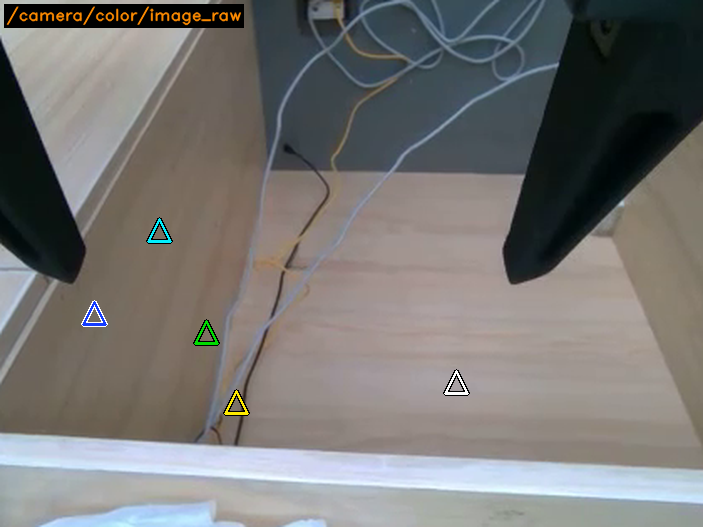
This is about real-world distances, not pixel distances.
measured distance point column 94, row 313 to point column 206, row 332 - 34.3 cm
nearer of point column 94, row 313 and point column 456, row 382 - point column 94, row 313
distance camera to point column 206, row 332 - 84.2 cm
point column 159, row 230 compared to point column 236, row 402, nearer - point column 159, row 230
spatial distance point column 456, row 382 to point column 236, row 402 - 35.1 cm
